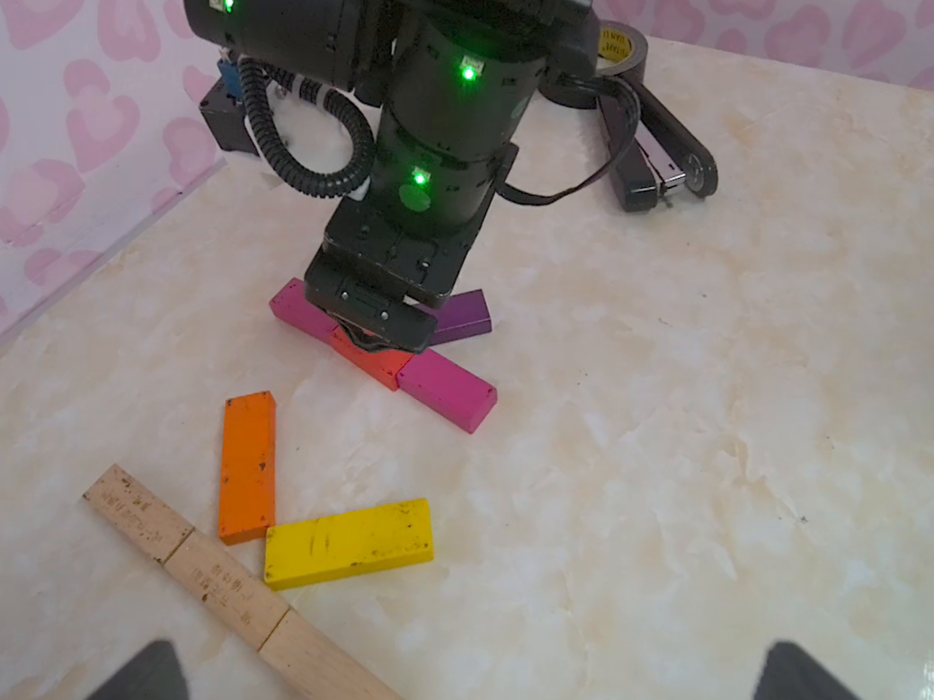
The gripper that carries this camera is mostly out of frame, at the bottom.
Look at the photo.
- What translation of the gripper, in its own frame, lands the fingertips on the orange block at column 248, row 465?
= left: 0.133 metres, down: 0.144 metres, forward: 0.228 metres
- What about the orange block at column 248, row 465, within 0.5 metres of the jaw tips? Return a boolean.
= true
